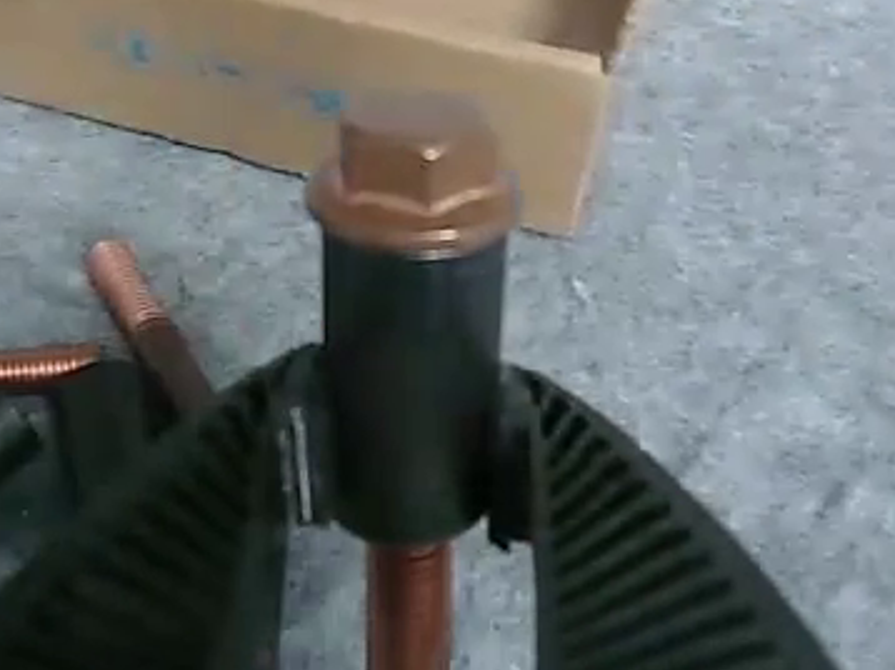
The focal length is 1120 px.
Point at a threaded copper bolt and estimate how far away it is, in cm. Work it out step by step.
Pixel: (408, 576)
Edges: (366, 636), (451, 636)
Apparent size = 451 − 366 = 85 px
Real size ≈ 1.0 cm
Distance = focal length × real size ÷ apparent size = 1120 × 1.0 ÷ 85 = 13.2 cm
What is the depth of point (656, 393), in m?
0.233
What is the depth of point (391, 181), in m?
0.110
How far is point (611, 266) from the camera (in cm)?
25.6
